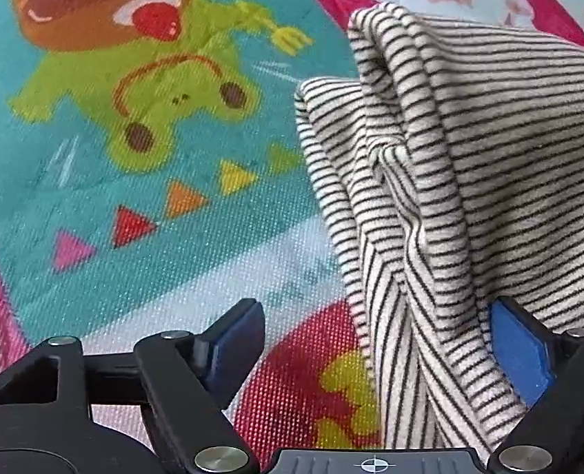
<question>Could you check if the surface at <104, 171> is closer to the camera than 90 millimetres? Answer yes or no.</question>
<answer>No</answer>
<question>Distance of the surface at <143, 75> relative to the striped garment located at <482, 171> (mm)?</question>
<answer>Approx. 144 millimetres</answer>
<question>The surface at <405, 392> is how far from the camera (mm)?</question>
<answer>Approx. 147 millimetres</answer>
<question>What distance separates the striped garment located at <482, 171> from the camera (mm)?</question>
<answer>Approx. 139 millimetres</answer>
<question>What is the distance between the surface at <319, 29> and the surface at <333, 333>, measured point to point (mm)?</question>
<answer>Approx. 152 millimetres</answer>
